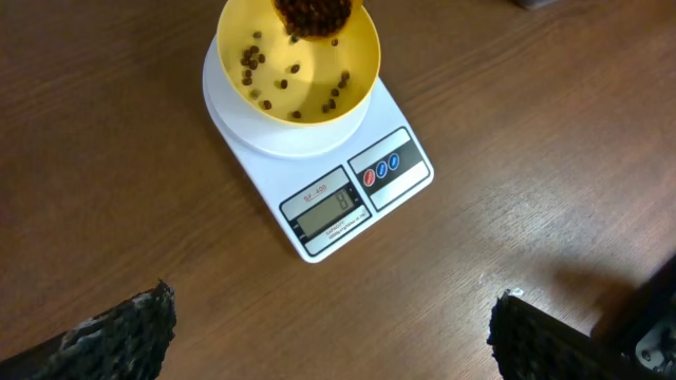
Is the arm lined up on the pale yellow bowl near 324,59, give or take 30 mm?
no
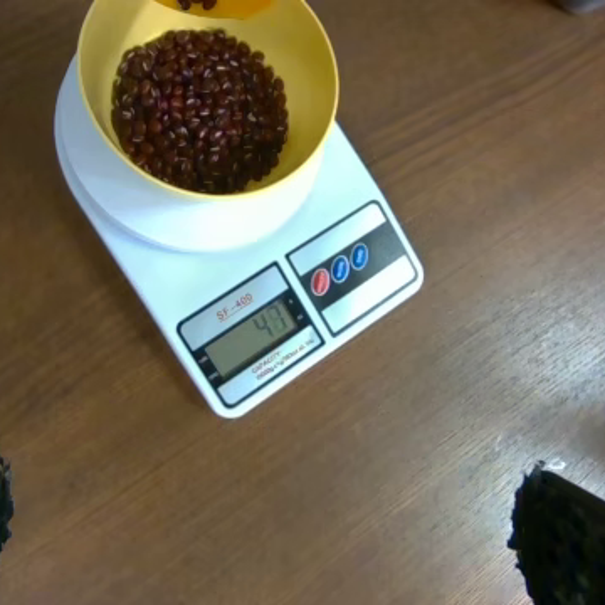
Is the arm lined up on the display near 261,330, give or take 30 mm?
no
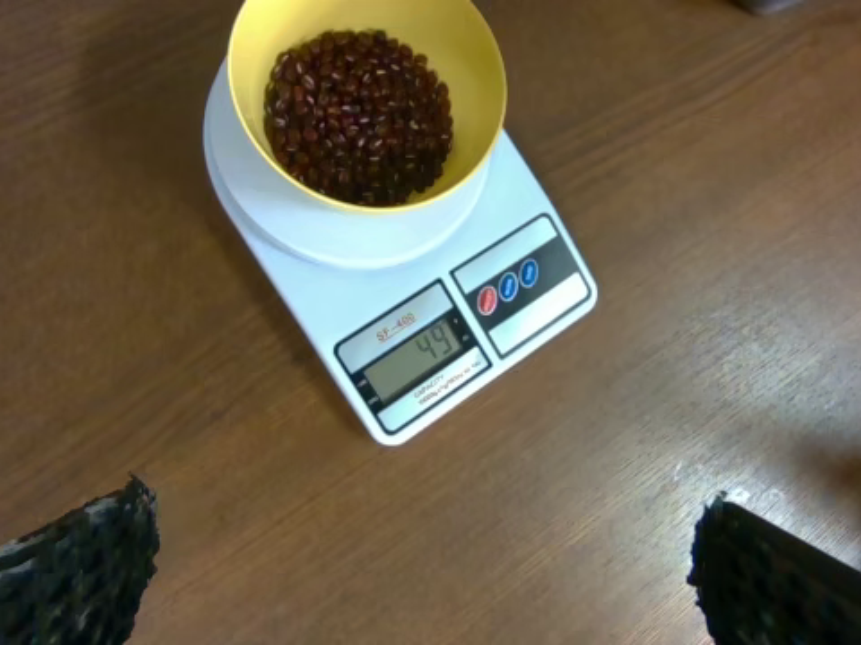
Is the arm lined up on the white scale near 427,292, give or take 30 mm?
no
